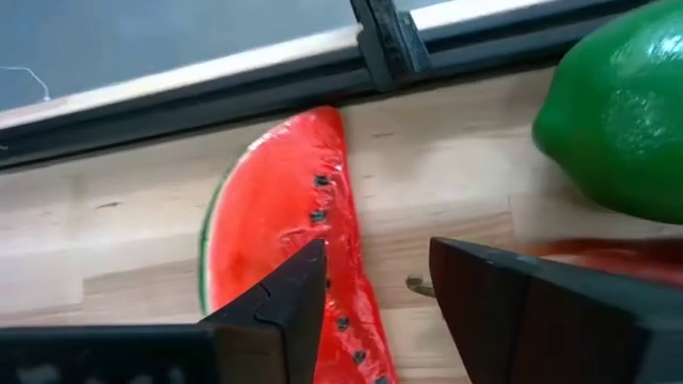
- distance from camera to the spot at 447,149 (centimetres): 15.5
- the spot at 564,140 camera distance (centimetres): 10.7
- the spot at 67,173/the spot at 284,82 closer to camera: spot at 284,82
- depth at the spot at 620,218 (centimetres): 13.5
